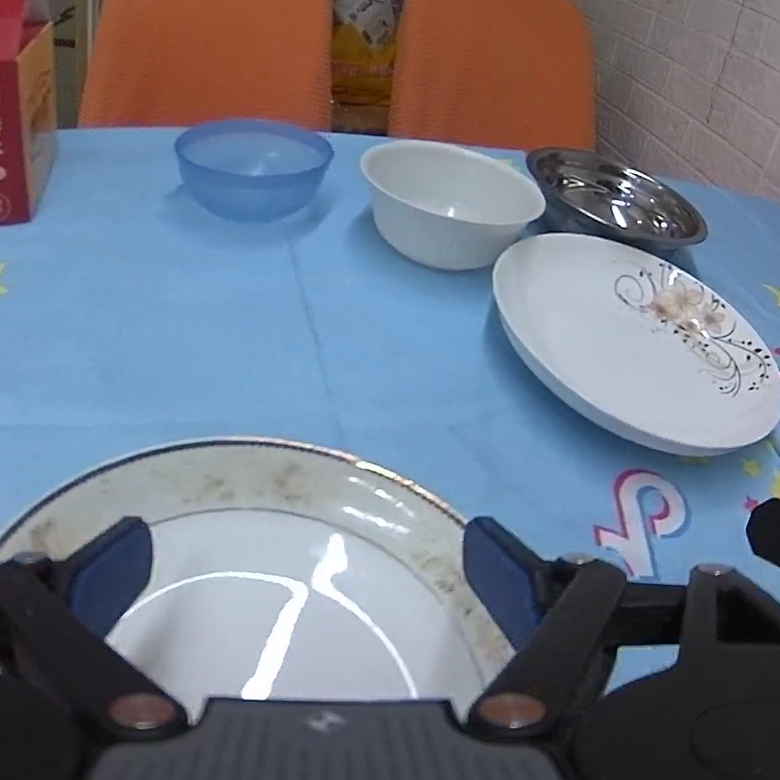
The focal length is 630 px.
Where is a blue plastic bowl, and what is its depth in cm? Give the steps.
Location: (247, 188)
Edge pixels: (179, 170), (325, 170)
Apparent span = 325 - 179 = 146 px
True span ~ 8.5 cm
Depth = focal length * true span / apparent span = 630 * 8.5 / 146 = 36.7 cm
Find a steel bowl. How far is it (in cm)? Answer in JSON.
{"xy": [594, 195], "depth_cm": 43.5}
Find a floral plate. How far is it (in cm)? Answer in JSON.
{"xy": [636, 344], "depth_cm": 33.4}
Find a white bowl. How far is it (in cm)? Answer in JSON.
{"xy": [444, 222], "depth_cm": 32.0}
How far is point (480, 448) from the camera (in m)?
0.261
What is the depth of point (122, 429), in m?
0.240
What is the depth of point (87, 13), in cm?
107.9
